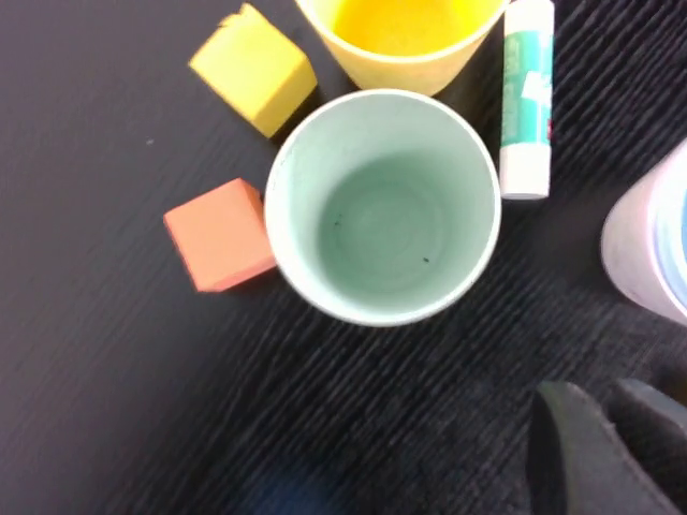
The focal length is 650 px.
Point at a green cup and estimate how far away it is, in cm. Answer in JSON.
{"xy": [383, 220], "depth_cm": 28.3}
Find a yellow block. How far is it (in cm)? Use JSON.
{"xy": [254, 67], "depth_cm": 27.2}
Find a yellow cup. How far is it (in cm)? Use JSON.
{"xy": [403, 37], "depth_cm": 29.7}
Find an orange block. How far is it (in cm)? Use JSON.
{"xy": [220, 235], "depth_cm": 27.1}
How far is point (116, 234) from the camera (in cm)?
32.6
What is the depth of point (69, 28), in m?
0.337
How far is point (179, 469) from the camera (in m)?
0.312
